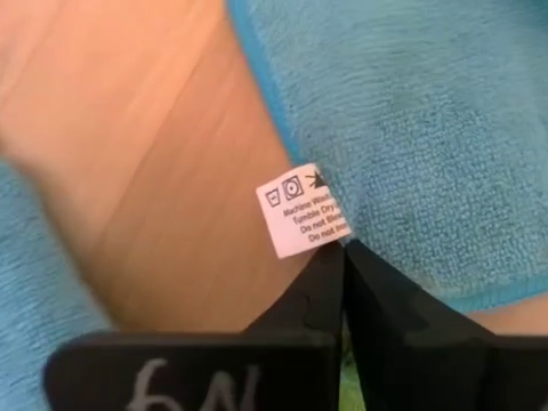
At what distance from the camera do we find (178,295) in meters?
0.11

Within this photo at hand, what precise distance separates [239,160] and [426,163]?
0.06m

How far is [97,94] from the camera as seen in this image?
11.4 cm

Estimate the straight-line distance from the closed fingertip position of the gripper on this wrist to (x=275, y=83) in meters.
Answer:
0.06

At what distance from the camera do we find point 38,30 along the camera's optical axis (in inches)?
4.61

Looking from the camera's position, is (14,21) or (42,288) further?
(14,21)

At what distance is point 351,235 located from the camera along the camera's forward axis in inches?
4.08

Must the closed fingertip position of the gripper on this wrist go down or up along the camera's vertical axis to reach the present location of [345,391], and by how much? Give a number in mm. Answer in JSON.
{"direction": "down", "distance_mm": 28}

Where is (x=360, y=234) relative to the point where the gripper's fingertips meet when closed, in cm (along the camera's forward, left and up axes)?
(-0.4, -0.5, 1.1)

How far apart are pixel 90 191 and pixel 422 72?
10.4 centimetres

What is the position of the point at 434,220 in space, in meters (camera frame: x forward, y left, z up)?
(0.103, -0.046, -0.004)

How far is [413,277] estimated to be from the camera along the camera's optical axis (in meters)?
0.10

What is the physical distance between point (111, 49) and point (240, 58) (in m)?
0.04

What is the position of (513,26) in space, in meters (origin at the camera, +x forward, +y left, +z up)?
(0.107, -0.073, 0.055)

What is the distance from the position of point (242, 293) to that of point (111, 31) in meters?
0.09

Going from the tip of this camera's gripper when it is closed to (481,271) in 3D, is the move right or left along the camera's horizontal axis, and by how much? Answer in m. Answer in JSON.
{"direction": "right", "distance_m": 0.040}

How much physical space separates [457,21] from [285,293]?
0.10 m

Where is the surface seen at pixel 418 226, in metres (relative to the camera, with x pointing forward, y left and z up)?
(0.103, -0.042, -0.006)

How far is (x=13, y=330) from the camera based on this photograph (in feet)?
0.29

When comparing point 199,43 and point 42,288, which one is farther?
point 199,43

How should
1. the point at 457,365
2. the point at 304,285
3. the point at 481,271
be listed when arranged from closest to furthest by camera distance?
the point at 457,365 < the point at 304,285 < the point at 481,271

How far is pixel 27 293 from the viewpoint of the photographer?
90mm

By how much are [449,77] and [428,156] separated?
25mm

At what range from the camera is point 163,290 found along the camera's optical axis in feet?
0.35

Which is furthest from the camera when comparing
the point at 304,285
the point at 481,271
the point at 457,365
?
the point at 481,271

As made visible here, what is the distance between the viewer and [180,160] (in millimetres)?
111

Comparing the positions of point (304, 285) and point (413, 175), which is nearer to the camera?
point (304, 285)
